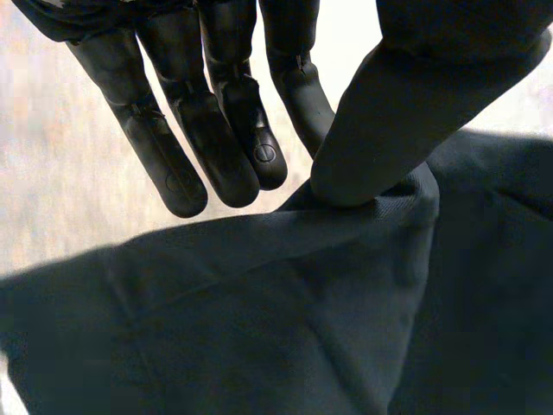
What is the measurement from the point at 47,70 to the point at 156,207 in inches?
11.37

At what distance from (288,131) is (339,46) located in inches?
9.74

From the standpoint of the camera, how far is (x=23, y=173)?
0.55m

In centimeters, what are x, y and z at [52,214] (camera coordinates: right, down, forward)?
(-38.0, 0.7, 56.8)

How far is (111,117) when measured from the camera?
602 mm

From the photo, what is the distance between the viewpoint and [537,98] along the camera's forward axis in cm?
96.2

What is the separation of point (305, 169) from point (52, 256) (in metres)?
0.51

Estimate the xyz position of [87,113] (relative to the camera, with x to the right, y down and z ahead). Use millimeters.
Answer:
(-331, -169, 588)

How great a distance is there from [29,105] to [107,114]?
0.381 feet

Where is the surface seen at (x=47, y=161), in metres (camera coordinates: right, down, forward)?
(-0.386, -0.083, 0.566)

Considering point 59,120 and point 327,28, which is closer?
point 59,120

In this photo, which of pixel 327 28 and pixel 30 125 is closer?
pixel 30 125

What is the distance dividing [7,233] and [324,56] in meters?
0.70

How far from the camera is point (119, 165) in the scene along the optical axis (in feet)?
1.99

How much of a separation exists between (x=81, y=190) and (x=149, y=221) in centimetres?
12.5

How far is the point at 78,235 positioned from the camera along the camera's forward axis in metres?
0.58

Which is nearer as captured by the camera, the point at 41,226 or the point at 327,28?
the point at 41,226

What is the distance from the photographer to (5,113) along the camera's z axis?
0.54 metres

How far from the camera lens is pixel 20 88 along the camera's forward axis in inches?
21.70

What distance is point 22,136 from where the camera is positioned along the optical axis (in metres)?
0.55

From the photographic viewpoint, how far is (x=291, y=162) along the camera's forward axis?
734 millimetres
